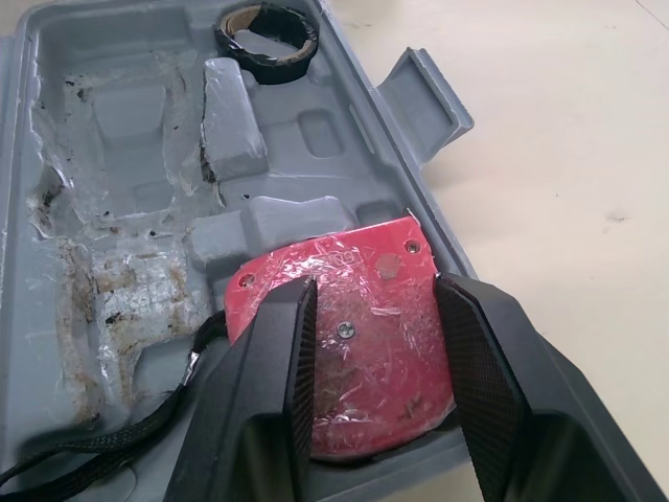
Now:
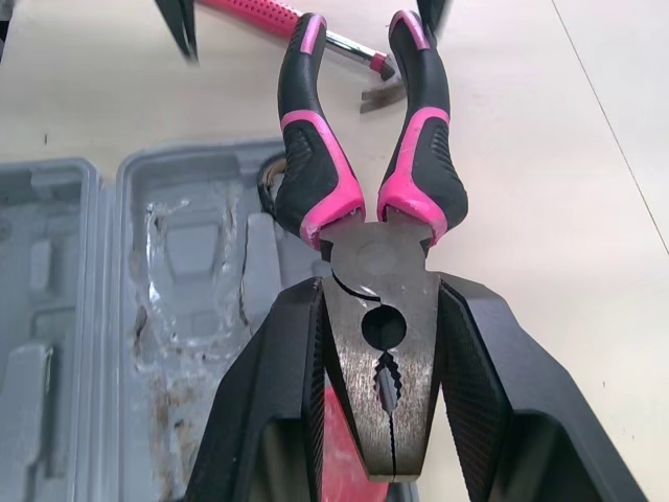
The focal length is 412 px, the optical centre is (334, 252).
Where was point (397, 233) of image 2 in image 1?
moved
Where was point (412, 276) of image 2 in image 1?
moved
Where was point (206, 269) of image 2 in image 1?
[151, 130]
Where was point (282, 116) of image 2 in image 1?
out of view
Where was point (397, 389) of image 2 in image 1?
moved
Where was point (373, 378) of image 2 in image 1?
moved
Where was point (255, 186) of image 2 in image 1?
[212, 49]
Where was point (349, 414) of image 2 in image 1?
on the gripper
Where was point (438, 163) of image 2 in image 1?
moved
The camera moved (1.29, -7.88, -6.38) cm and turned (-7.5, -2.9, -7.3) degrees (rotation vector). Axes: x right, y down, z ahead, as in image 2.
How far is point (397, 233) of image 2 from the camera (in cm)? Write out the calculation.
Match in image 1: it moved, so can't triangulate
Depth by eye ≈ 9.4 cm
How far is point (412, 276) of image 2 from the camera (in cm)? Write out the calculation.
Match in image 1: it moved, so can't triangulate
Depth by eye ≈ 8.7 cm
